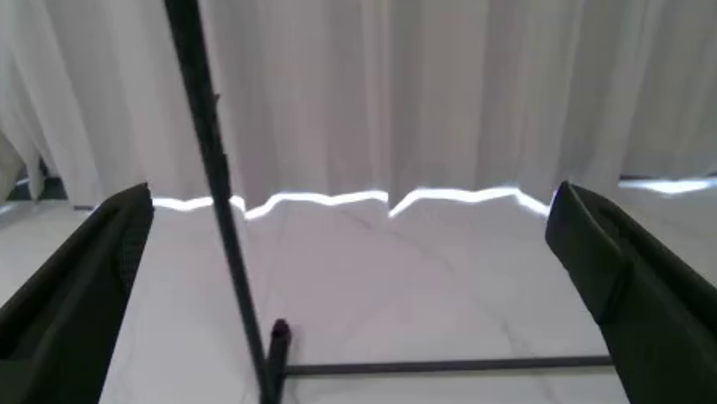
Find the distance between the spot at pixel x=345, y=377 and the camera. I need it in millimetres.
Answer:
Approx. 994 mm.
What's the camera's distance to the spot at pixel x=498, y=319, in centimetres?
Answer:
Approx. 112.9 cm.
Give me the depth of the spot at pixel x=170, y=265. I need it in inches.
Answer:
Approx. 50.9 in.
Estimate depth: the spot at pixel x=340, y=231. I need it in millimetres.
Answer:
Approx. 1407 mm.
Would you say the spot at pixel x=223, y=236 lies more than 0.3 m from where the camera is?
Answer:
Yep.
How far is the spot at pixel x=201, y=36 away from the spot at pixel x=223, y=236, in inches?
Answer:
Approx. 11.0 in.
